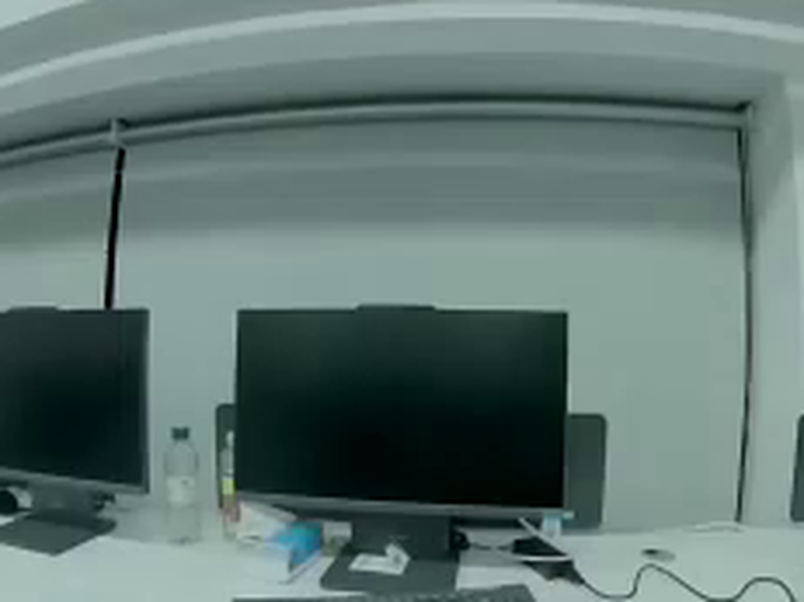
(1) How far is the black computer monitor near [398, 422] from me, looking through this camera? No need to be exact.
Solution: About 80 centimeters.
